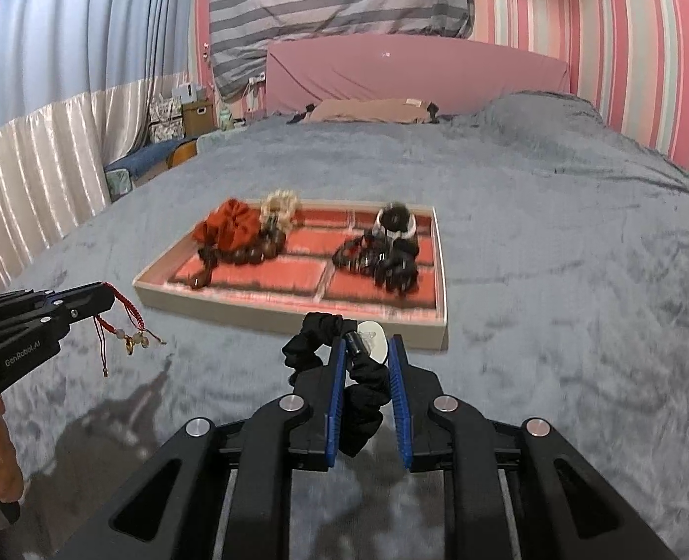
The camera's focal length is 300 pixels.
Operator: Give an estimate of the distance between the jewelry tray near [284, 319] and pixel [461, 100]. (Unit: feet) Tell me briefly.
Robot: ~5.9 feet
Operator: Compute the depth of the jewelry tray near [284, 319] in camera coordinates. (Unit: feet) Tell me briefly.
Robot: It's about 0.8 feet away.
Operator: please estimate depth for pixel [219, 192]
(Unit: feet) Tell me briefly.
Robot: 2.0 feet, roughly.
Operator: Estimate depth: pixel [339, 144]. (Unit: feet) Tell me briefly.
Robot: Approximately 3.0 feet.
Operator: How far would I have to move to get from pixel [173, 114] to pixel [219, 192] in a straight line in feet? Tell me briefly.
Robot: ~5.5 feet
